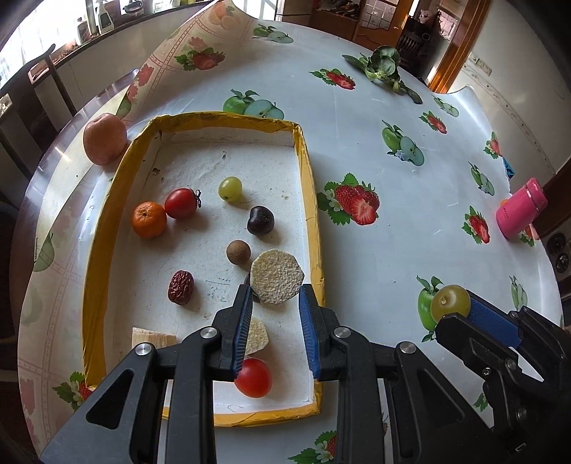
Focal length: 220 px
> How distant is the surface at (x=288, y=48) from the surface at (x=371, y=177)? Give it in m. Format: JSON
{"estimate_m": 0.328}
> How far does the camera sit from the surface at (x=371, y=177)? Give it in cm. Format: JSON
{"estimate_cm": 26.8}
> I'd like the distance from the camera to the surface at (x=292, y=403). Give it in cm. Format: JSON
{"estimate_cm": 14.4}
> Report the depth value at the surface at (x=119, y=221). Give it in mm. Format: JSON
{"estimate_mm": 177}
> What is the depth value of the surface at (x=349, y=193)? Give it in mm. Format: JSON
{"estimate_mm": 252}
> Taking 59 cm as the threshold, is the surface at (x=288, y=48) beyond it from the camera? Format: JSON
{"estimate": false}
